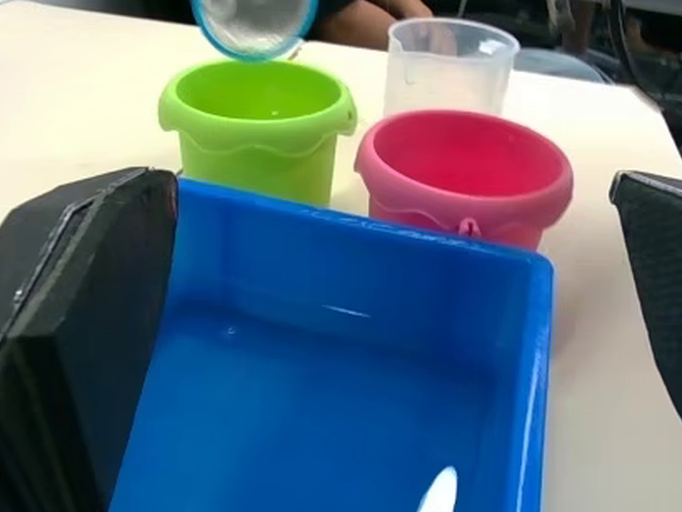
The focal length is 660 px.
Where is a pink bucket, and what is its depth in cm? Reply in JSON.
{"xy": [467, 174], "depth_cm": 38.7}
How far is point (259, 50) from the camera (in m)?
0.40
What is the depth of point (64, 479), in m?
0.07
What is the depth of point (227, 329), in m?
0.33
